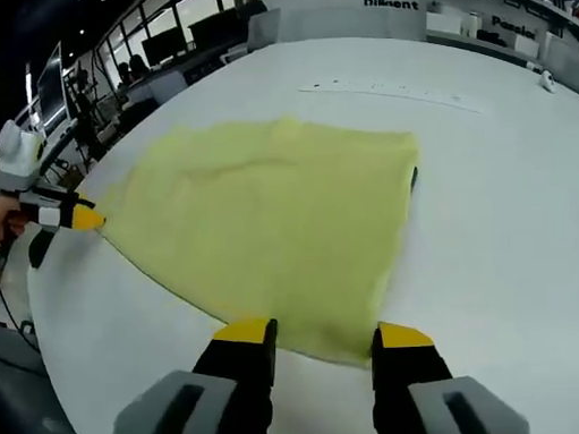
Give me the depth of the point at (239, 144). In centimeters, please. 26.7
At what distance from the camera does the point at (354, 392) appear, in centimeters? 9.6
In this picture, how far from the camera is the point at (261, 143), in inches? 10.0
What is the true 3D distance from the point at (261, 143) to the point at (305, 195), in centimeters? 10.4
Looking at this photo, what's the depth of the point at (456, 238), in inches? 5.4
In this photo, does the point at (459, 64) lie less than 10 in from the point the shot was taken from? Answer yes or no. no
